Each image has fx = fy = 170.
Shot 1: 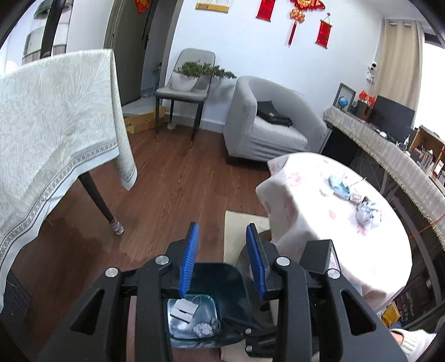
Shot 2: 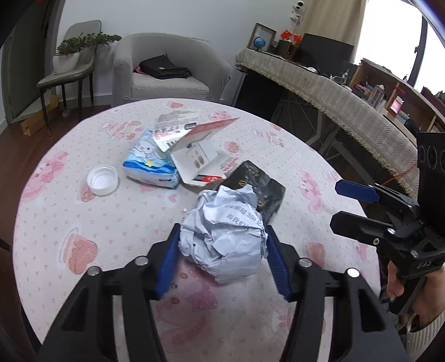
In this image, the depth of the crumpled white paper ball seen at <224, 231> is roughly 3.7 inches.
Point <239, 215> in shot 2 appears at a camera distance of 3.9 inches.
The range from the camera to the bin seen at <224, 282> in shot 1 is 18.4 inches.
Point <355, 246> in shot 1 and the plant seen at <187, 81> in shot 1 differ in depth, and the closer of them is point <355, 246> in shot 1.
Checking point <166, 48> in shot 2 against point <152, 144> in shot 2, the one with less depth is point <152, 144> in shot 2.
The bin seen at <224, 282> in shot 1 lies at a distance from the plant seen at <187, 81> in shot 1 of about 52.0 inches.
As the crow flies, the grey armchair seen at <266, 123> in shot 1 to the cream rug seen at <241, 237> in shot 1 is 32.6 inches.
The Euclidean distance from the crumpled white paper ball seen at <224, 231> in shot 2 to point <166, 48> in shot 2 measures 57.2 inches.
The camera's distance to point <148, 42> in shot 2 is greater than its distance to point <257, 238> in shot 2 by 31.3 inches.
